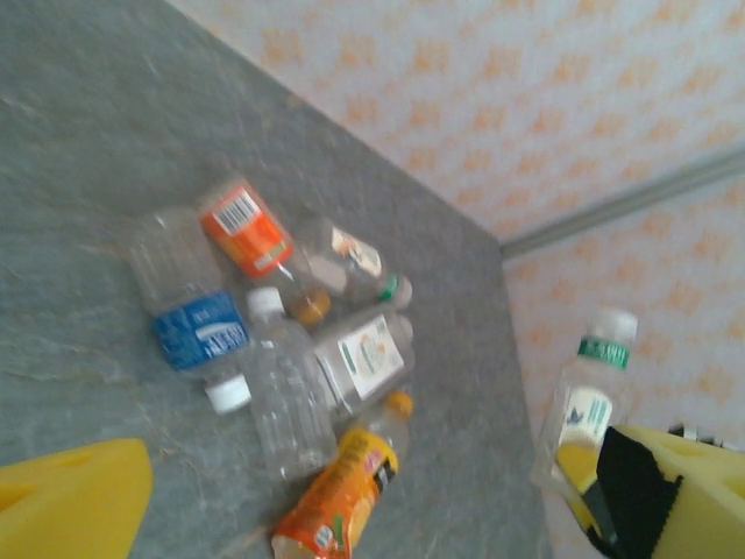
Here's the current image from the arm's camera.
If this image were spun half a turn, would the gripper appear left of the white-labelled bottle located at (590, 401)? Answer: no
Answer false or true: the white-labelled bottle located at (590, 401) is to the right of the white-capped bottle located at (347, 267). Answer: true
